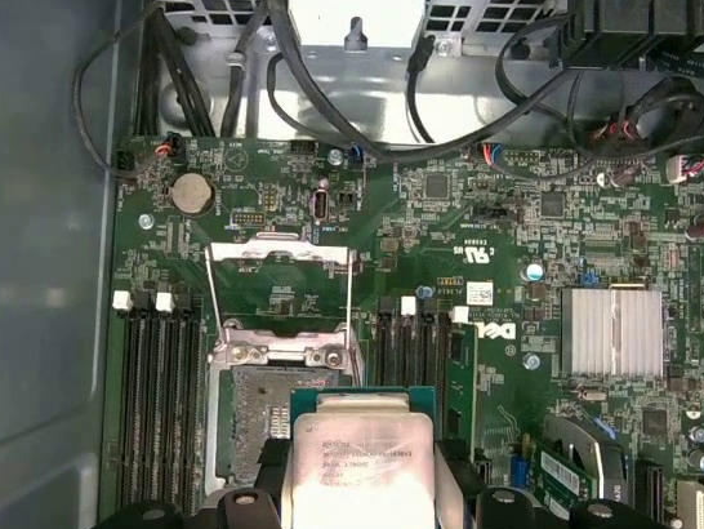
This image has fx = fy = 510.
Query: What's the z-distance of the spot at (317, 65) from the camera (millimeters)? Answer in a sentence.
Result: It's roughly 275 mm from the lens.
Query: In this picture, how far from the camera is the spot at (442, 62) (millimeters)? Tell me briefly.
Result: About 276 mm.
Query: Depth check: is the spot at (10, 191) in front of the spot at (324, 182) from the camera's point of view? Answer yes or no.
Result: Yes
